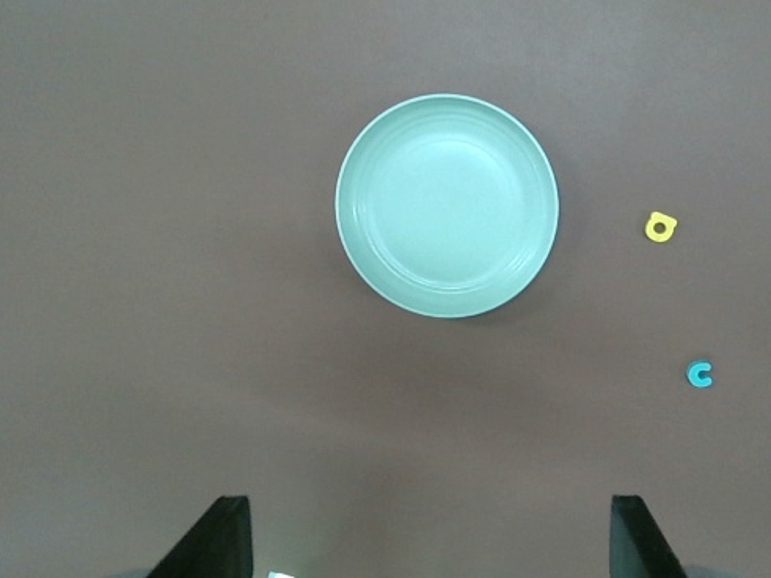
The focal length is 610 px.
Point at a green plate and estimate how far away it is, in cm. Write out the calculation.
Location: (446, 189)
Endpoints: (336, 205), (558, 205)
Apparent size = 558 - 336 = 222 px
Actual size ≈ 19.6 cm
Distance from the camera = focal length × actual size / apparent size = 610 × 19.6 / 222 = 53.9 cm
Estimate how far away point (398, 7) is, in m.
0.52
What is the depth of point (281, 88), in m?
0.55
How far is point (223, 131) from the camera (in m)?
0.56
